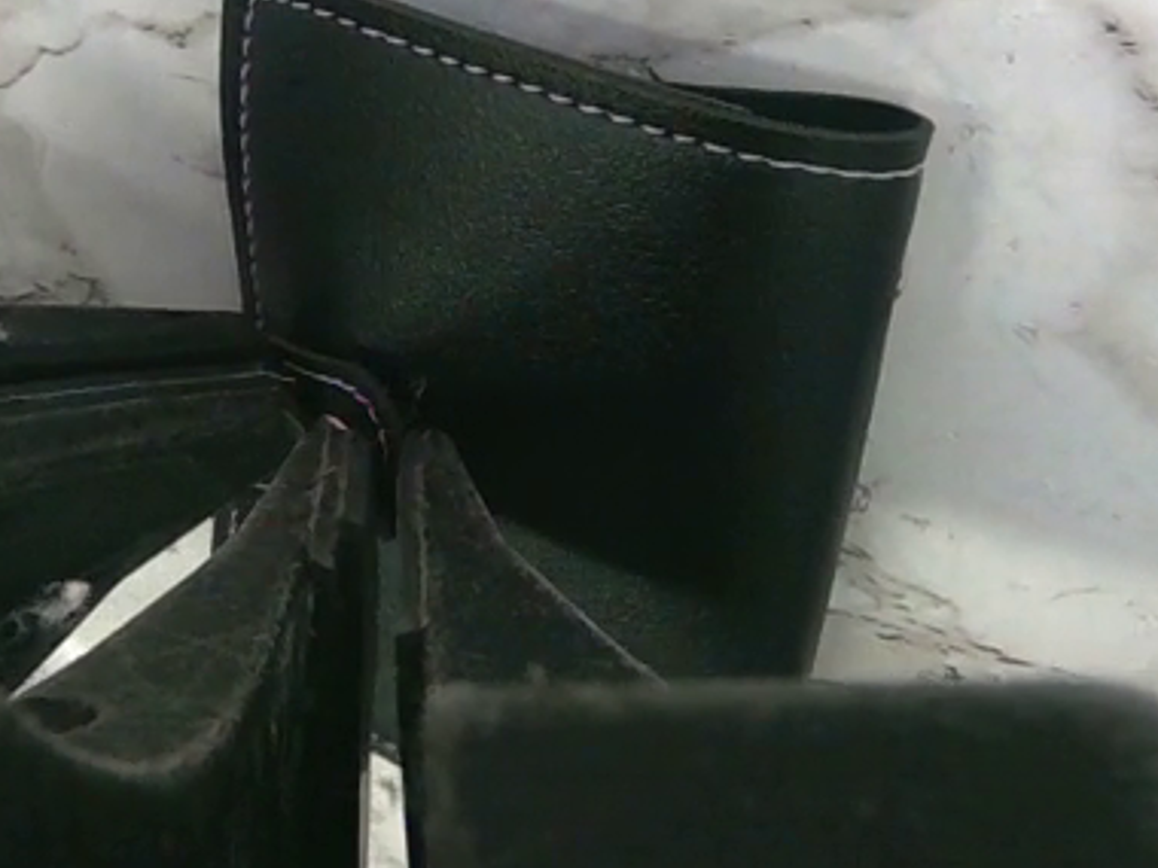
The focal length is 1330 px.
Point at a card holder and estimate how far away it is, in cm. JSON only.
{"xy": [586, 251], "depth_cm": 13.3}
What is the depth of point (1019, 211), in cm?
12.7
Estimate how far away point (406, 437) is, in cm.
14.1
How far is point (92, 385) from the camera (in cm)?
14.0
